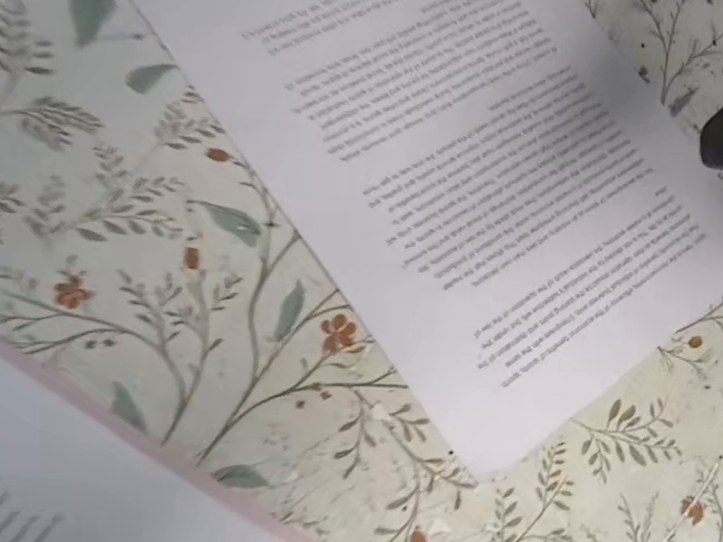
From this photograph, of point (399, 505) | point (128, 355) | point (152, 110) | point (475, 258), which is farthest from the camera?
point (152, 110)

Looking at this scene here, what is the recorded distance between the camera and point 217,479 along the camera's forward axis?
0.302 meters

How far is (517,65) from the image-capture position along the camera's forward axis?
0.406m

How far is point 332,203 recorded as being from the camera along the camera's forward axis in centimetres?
36.1

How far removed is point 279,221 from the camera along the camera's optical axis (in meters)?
0.356

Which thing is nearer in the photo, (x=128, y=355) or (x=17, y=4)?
(x=128, y=355)

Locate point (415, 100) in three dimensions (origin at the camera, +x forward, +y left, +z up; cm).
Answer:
(39.1, -3.2, 7.9)

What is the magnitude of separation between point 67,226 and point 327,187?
0.357 feet

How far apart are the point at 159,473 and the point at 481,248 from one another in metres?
0.168

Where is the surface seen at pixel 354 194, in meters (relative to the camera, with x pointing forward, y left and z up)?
(0.364, -0.001, 0.032)

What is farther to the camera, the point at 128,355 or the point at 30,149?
the point at 30,149

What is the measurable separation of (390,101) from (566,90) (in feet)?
0.318

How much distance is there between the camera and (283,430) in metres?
0.312

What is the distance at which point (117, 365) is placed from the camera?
0.322m

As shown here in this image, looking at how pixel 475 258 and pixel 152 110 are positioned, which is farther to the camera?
pixel 152 110

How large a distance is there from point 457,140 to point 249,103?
100mm

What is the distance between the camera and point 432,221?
14.19 inches

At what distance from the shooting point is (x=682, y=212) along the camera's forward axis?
1.219 ft

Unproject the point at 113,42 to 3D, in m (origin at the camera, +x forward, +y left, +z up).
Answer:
(0.392, 0.107, 0.094)

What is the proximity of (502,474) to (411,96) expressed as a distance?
7.36 inches

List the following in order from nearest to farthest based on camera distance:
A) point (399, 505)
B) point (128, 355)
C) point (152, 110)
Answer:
point (399, 505) → point (128, 355) → point (152, 110)

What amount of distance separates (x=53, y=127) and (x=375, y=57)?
14.9cm

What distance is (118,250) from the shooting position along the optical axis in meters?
0.345
